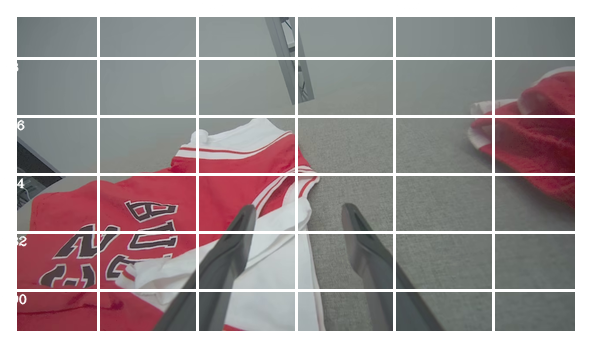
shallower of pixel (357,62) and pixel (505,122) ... Pixel (505,122)
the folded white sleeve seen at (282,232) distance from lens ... 5.7 inches
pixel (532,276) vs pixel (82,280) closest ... Pixel (532,276)
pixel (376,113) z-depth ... 10.2 inches
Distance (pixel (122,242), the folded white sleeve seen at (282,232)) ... 6.8 inches
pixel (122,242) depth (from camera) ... 8.1 inches
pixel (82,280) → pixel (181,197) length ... 4.4 inches
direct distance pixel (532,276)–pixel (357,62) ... 24.7 inches
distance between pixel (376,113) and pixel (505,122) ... 5.2 inches
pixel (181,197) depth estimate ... 9.0 inches
